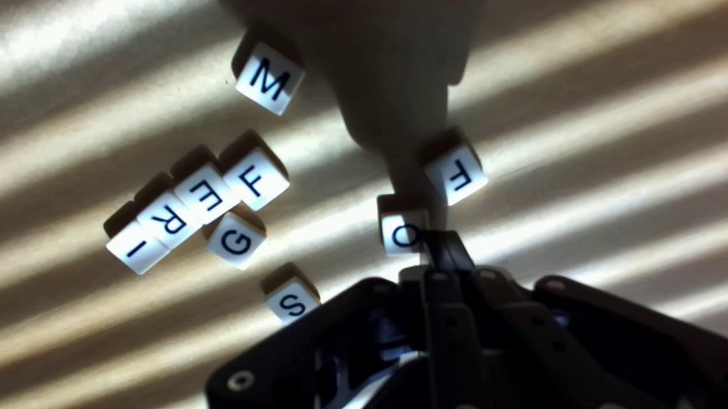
depth from camera for the point at (63,78)
Approx. 5.7in
depth from camera for the point at (13,61)
Approx. 5.6in
depth from camera for the point at (684,65)
Approx. 6.0in
depth from camera for the point at (329,131)
Approx. 6.2in
depth from camera for the point at (330,254)
Approx. 6.9in
depth from camera for the point at (672,58)
Approx. 5.9in
